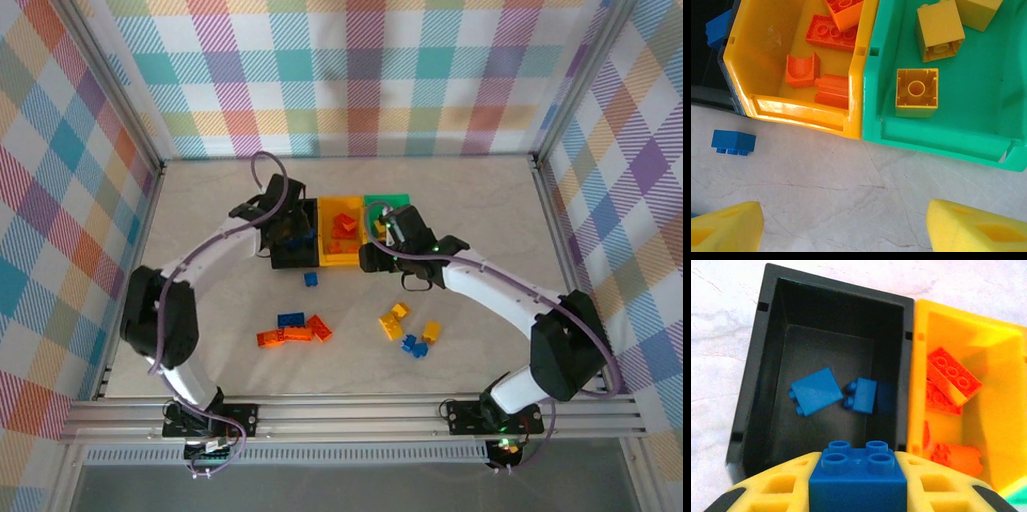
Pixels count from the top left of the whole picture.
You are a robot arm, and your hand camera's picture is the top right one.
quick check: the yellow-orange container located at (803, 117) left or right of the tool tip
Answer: Left.
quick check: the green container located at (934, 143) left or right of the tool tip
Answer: Right.
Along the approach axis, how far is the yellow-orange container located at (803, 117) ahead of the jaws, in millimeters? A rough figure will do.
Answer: 122 mm.
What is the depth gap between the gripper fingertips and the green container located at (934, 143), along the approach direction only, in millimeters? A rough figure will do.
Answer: 83 mm.
